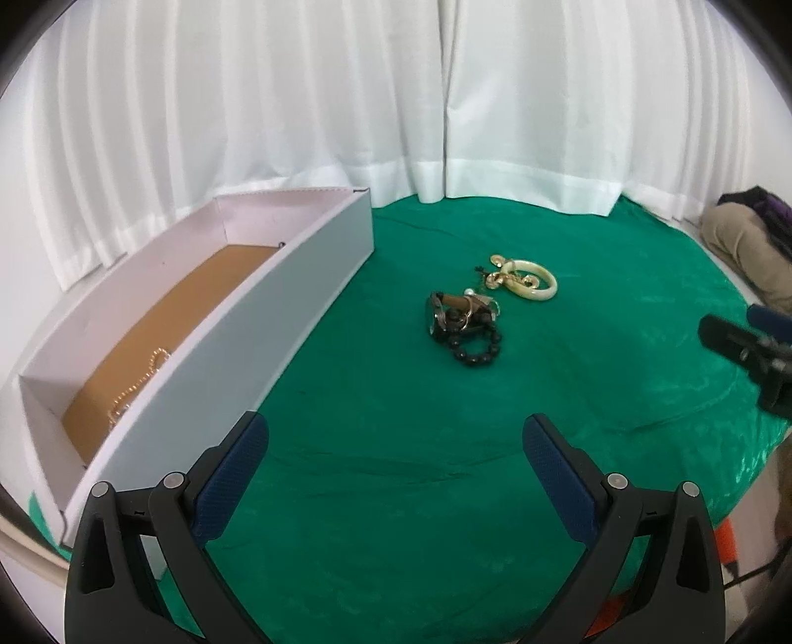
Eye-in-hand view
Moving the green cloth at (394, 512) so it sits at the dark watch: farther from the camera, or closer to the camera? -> farther
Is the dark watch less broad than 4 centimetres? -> nope
